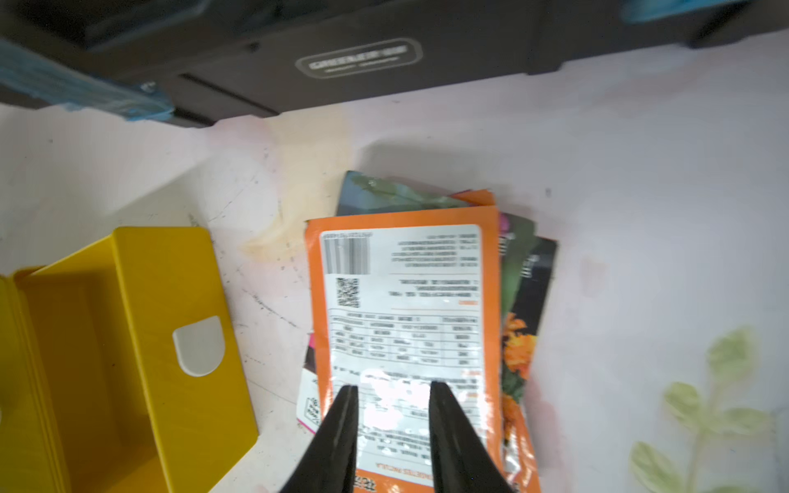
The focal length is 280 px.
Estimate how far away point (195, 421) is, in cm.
19.7
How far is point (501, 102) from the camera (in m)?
0.162
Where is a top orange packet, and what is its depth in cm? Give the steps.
Position in the image: (405, 299)
Edge pixels: (316, 346), (500, 343)
Apparent size = √((500 - 316)² + (346 - 343)²) = 184 px
Physical size ≈ 11.2 cm
Distance from the camera = focal length × physical size / apparent size = 280 × 11.2 / 184 = 17.0 cm
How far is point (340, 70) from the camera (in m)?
0.143
